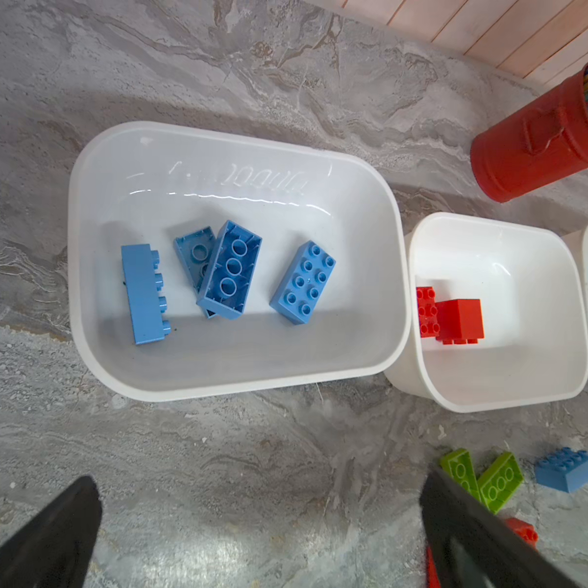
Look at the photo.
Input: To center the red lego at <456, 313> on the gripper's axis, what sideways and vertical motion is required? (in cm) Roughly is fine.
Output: The in-plane displacement from the gripper axis to the red lego at <456, 313> amounts to 20 cm right and 7 cm down.
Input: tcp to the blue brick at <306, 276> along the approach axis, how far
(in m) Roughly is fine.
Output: Along where the gripper points, the separation between its tips and the blue brick at <306, 276> is 0.20 m.
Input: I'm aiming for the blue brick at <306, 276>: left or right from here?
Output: For alignment with the blue brick at <306, 276>, the direction of travel is right.
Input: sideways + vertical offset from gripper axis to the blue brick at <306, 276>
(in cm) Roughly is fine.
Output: To line the gripper up with the blue brick at <306, 276> in its own frame, it should move 4 cm right and 2 cm down.
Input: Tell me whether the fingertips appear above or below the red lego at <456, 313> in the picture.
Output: The fingertips appear below the red lego at <456, 313> in the picture.
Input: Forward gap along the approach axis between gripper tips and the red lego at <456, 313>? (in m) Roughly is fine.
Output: Along the tool axis, the red lego at <456, 313> sits beyond the tool tip by 0.22 m.
